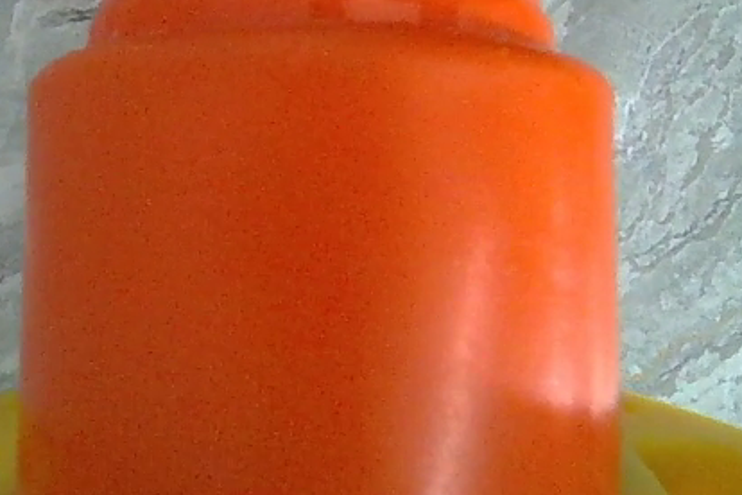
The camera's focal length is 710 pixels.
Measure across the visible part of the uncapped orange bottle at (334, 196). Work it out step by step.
Physical size ≈ 5.2 cm
Edges: (29, 196), (613, 196)
Size in pixels = 613 - 29 = 584 px
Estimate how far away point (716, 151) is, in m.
0.14
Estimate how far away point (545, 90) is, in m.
0.06
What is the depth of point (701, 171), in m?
0.14
